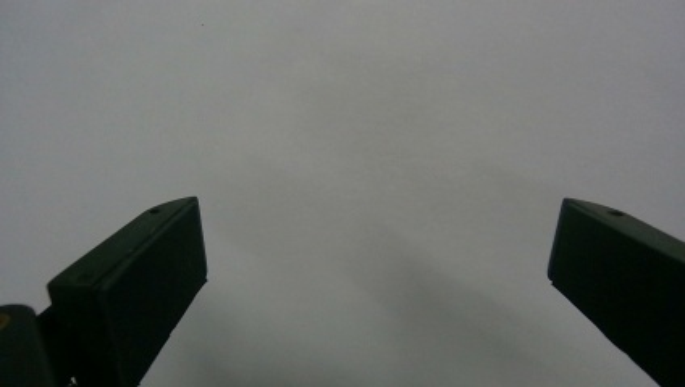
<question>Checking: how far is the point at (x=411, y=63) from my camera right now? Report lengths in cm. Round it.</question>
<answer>I'd say 18 cm.</answer>
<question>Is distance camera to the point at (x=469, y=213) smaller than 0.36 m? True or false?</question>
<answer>True.</answer>
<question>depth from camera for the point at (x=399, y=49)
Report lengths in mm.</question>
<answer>About 188 mm.</answer>
